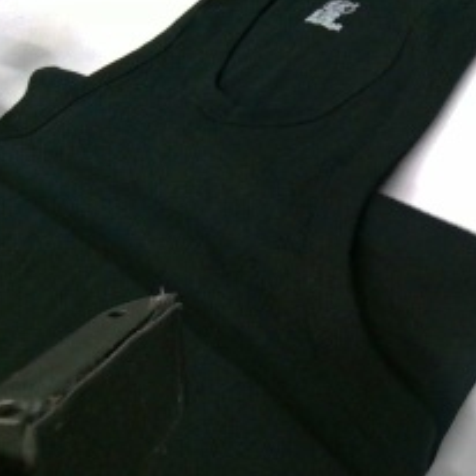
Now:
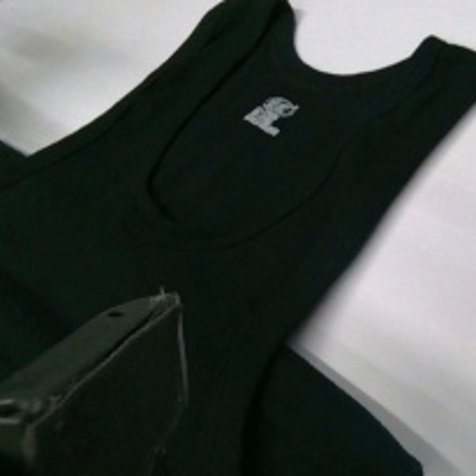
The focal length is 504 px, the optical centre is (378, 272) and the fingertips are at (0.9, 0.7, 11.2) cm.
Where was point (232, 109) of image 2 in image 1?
[292, 14]
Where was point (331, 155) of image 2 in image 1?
[399, 37]
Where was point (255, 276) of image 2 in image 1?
[338, 140]
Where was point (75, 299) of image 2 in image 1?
[160, 178]
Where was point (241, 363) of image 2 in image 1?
[335, 210]
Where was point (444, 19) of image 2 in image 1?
out of view
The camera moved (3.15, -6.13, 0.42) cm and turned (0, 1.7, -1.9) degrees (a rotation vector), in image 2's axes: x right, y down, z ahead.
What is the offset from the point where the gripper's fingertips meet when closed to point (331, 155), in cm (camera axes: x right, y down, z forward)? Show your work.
Match in image 1: (399, 37)
Lens distortion: small
Without the rotation = (399, 37) rotated by (0, -1.7, 1.9) degrees = (392, 38)
Parallax in y = 38 - 155 = -117 px
Pixels from centre = 38 - 272 = -234 px
Depth = (focal length * move down - pixels from centre * move ahead) / parallax = (504 * (-6.13) - (-234) * 0.42) / (-117) = (-3089.52 - (-98.28)) / (-117) = -2991.24 / (-117) = 25.6 cm
Right of the camera = (x - centre x) * depth / focal length = (331 - 378) * 25.6 / 504 = -2.4 cm
Down from the camera = (y - centre y) * depth / focal length = (155 - 272) * 25.6 / 504 = -5.9 cm
Offset = (right, down, depth) - fingertips = (-2.4, -5.9, 25.6) - (0.9, 0.7, 11.2) = (-3.3, -6.6, 14.4) cm
If I closed now, would that point be between the fingertips? no
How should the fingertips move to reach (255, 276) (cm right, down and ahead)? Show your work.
Match in image 1: (338, 140)
Lens distortion: small
Without the rotation = (338, 140) rotated by (0, -1.7, 1.9) degrees = (327, 138)
Parallax in y = 138 - 276 = -138 px
Pixels from centre = 138 - 272 = -134 px
Depth = (focal length * move down - pixels from centre * move ahead) / parallax = (504 * (-6.13) - (-134) * 0.42) / (-138) = (-3089.52 - (-56.28)) / (-138) = -3033.24 / (-138) = 22.0 cm
Right of the camera = (x - centre x) * depth / focal length = (255 - 378) * 22.0 / 504 = -5.4 cm
Down from the camera = (y - centre y) * depth / focal length = (276 - 272) * 22.0 / 504 = 0.2 cm
Offset = (right, down, depth) - fingertips = (-5.4, 0.2, 22.0) - (0.9, 0.7, 11.2) = (-6.3, -0.5, 10.8) cm
If I closed now, would that point be between the fingertips? no
